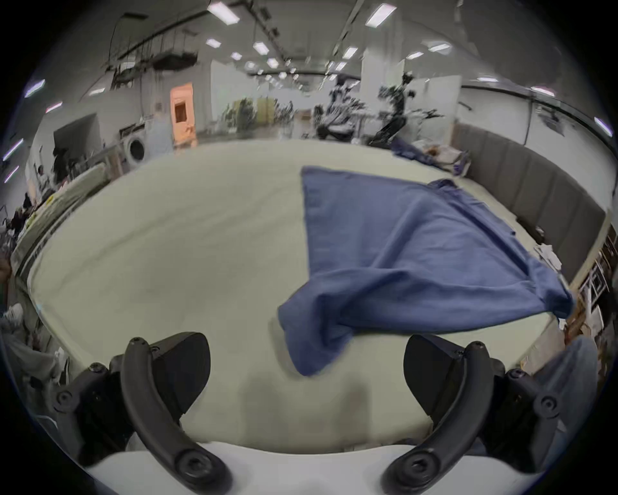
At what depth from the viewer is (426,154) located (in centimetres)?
84.7
